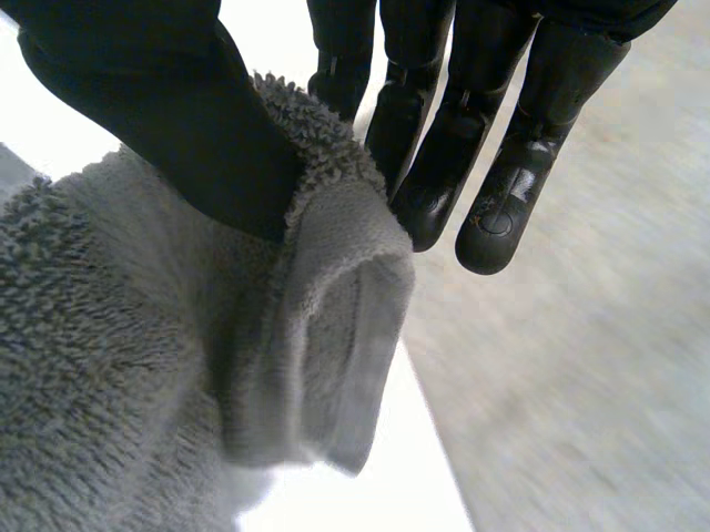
1. Order pixel <295, 79> and pixel <699, 348> by distance to the camera: which is closest?
Pixel <699, 348>
2. How much farther from the camera is pixel <434, 324> than pixel <688, 461>?
Around 7.8 inches
3. What's the camera's distance to pixel <446, 399>?
Around 24.0 inches
4. What is the direct line distance between pixel <675, 58> and pixel <702, 159>?
Around 6.7 inches
5. Tell me the distance from the camera to pixel <702, 159>.
Around 21.7 inches
